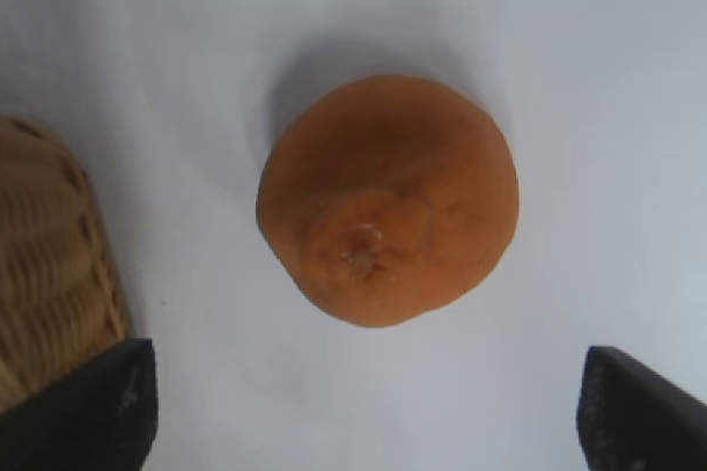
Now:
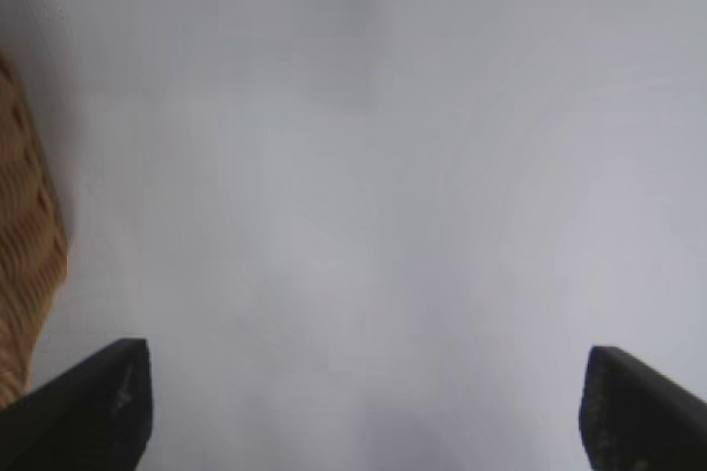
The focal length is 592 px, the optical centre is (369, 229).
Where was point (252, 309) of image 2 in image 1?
[341, 432]
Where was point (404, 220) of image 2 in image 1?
[515, 334]
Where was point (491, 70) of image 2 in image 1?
[619, 160]
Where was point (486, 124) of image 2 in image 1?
[615, 223]
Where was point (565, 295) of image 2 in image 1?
out of view
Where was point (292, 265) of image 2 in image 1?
[384, 384]
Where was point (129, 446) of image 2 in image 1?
on the gripper
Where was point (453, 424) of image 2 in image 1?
out of view
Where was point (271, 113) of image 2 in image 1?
hidden
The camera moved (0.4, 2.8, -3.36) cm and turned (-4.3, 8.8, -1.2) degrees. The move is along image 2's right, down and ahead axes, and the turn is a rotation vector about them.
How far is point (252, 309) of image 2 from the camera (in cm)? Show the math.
Match in image 1: (341, 432)
Lens distortion: small
Corrected for the turn = (341, 432) rotated by (4.3, -8.8, 1.2) degrees = (246, 385)
Shift in y = 385 - 309 = 76 px
Pixels from centre = 385 - 229 = 156 px
Depth = (focal length × move down - pixels from centre × move ahead) / shift = (592 × 2.8 - 156 × (-3.36)) / 76 = (1657.6 - (-524.16)) / 76 = 2181.76 / 76 = 28.7 cm
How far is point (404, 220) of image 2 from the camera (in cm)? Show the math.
Match in image 1: (515, 334)
Lens distortion: small
Corrected for the turn = (515, 334) rotated by (4.3, -8.8, 1.2) degrees = (419, 289)
Shift in y = 289 - 220 = 69 px
Pixels from centre = 289 - 229 = 60 px
Depth = (focal length × move down - pixels from centre × move ahead) / shift = (592 × 2.8 - 60 × (-3.36)) / 69 = (1657.6 - (-201.6)) / 69 = 1859.2 / 69 = 26.9 cm
